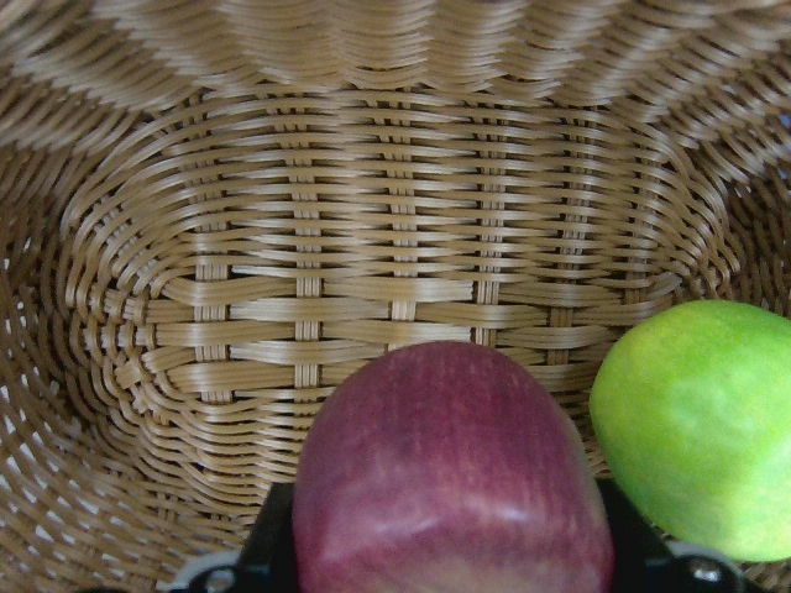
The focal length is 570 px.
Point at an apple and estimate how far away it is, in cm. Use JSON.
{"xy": [446, 478], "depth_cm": 11.1}
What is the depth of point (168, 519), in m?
0.212
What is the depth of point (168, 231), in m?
0.193
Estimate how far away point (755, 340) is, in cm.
17.4
